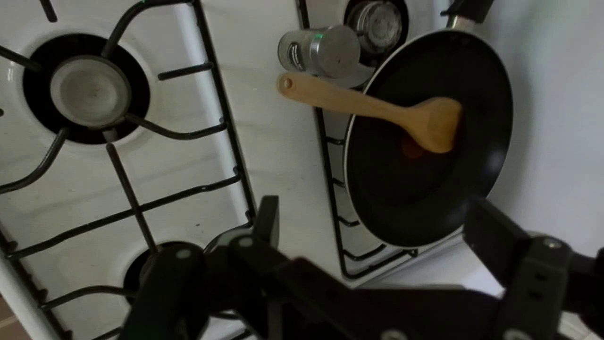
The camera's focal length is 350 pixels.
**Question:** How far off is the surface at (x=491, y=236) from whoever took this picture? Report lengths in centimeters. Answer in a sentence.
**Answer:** From the lens, the surface at (x=491, y=236) is about 13.6cm away.

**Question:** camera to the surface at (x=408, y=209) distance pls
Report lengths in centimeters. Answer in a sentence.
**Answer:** The z-distance from the camera to the surface at (x=408, y=209) is 47.8cm.

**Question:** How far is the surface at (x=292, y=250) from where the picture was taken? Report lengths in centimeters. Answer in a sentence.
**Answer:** The camera sees the surface at (x=292, y=250) at a depth of 45.4cm.

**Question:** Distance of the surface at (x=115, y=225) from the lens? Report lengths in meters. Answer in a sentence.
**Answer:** The distance between the lens and the surface at (x=115, y=225) is 0.367m.

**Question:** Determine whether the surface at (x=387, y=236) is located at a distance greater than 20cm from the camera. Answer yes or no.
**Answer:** yes

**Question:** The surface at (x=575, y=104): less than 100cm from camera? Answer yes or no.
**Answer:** yes

